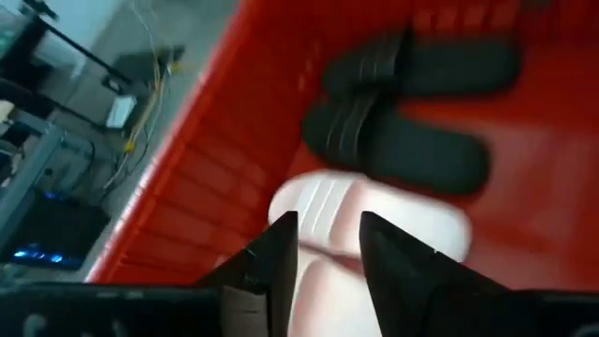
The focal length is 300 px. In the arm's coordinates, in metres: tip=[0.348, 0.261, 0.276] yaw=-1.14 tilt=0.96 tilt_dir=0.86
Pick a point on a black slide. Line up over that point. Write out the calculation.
Black slide: pixel (386, 145)
Where the gripper would land: (447, 295)
Error right in the image ≈ -0.032 m
Error up in the image ≈ 0.186 m
Image right, in the arm's axes = (cos(yaw), sin(yaw)) = (cos(-1.14), sin(-1.14)) = (0.418, -0.909)
Image up, in the arm's axes = (-sin(yaw), cos(yaw)) = (0.909, 0.418)
Move = error right × image right + error up × image up = -0.032 × (0.418, -0.909) + 0.186 × (0.909, 0.418) = (0.156, 0.107) m
Target = tip + move = (0.348, 0.261) + (0.156, 0.107) = (0.504, 0.368) m
Length of the move = √(0.156² + 0.107²) = 0.189 m
Lined up before the move (within 0.02 m)? 0.189 ≥ 0.02, so no
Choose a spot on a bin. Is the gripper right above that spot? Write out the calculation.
Bin: pixel (234, 153)
Where the gripper would land: (447, 295)
Error right in the image ≈ -0.181 m
Error up in the image ≈ 0.155 m
Image right, in the arm's axes = (cos(yaw), sin(yaw)) = (cos(-1.14), sin(-1.14)) = (0.418, -0.909)
Image up, in the arm's axes = (-sin(yaw), cos(yaw)) = (0.909, 0.418)
Move = error right × image right + error up × image up = -0.181 × (0.418, -0.909) + 0.155 × (0.909, 0.418) = (0.065, 0.229) m
Target = tip + move = (0.348, 0.261) + (0.065, 0.229) = (0.413, 0.490) m
Length of the move = √(0.065² + 0.229²) = 0.238 m
Lined up (within 0.02 m)? 0.238 ≥ 0.02, so no
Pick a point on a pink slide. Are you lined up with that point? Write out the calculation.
Pink slide: pixel (329, 196)
Where the gripper would land: (447, 295)
Error right in the image ≈ -0.104 m
Error up in the image ≈ 0.117 m
Image right, in the arm's axes = (cos(yaw), sin(yaw)) = (cos(-1.14), sin(-1.14)) = (0.418, -0.909)
Image up, in the arm's axes = (-sin(yaw), cos(yaw)) = (0.909, 0.418)
Move = error right × image right + error up × image up = -0.104 × (0.418, -0.909) + 0.117 × (0.909, 0.418) = (0.063, 0.143) m
Target = tip + move = (0.348, 0.261) + (0.063, 0.143) = (0.411, 0.404) m
Length of the move = √(0.063² + 0.143²) = 0.156 m
Lined up (within 0.02 m)? 0.156 ≥ 0.02, so no
